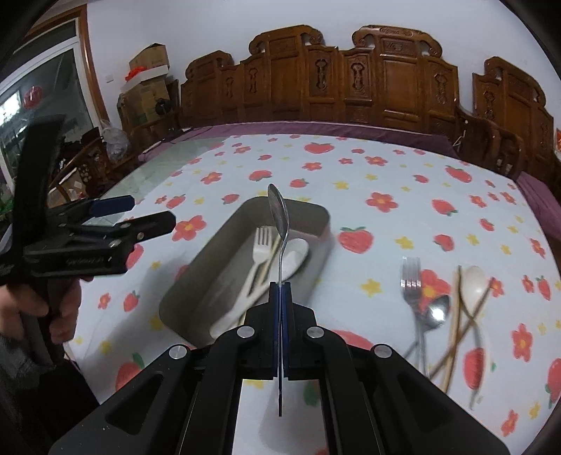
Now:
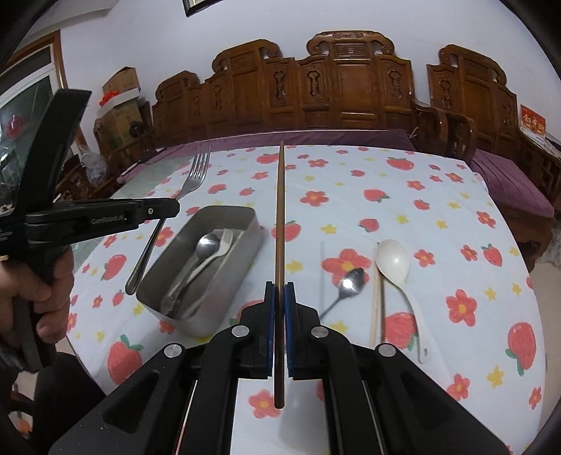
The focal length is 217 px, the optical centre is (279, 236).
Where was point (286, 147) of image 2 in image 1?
[336, 138]
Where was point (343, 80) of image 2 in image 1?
[388, 77]
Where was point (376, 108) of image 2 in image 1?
[420, 110]
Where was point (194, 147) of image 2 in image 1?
[225, 129]
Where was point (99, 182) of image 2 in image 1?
[118, 158]
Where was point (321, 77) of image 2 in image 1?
[366, 71]
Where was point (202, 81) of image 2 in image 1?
[236, 62]
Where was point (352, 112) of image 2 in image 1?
[395, 111]
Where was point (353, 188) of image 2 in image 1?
[420, 196]
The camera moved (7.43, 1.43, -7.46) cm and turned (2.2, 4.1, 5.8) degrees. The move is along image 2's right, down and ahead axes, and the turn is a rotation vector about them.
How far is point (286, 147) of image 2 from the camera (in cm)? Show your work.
Match in image 1: (336, 138)
Lens distortion: too large to triangulate
Depth by eye ≈ 67.8 cm
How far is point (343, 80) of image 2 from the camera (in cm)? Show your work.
Match in image 1: (388, 77)
Lens distortion: too large to triangulate
Depth by eye ≈ 97.2 cm
